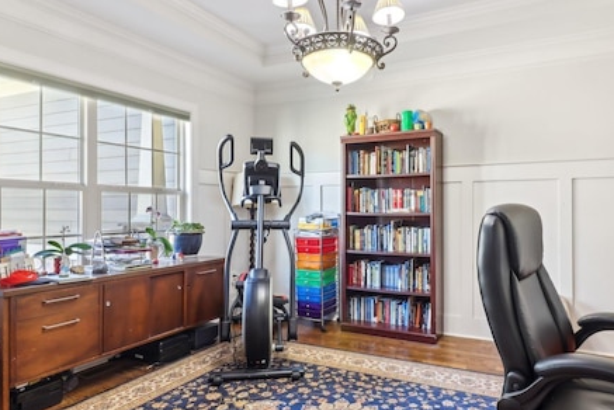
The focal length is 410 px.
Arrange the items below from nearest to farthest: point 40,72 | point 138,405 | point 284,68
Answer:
point 138,405, point 40,72, point 284,68

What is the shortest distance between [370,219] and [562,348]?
8.64ft

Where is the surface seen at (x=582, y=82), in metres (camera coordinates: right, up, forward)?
(2.16, 0.96, 3.11)

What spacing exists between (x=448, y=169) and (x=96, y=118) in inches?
113

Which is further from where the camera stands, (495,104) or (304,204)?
(304,204)

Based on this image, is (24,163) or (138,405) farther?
(24,163)

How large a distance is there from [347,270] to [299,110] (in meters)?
1.78

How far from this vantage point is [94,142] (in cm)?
326

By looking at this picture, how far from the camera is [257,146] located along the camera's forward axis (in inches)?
129

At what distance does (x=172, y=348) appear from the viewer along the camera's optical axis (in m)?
3.12

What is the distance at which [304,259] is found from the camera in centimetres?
404

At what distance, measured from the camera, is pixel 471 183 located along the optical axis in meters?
3.53

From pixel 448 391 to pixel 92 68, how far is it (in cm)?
330

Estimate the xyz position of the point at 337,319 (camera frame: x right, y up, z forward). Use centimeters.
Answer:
(32, -116, 414)

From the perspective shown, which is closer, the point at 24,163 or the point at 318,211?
the point at 24,163

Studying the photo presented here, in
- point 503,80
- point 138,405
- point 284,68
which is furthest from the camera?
point 284,68

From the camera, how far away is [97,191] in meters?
3.28

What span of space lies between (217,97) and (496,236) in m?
3.55

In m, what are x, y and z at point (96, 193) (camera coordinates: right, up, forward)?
(-1.57, 0.08, 3.27)

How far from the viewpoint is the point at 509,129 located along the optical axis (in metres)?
3.38

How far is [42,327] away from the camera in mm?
2371

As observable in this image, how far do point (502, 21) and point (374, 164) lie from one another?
4.97ft

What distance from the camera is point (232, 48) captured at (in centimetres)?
373
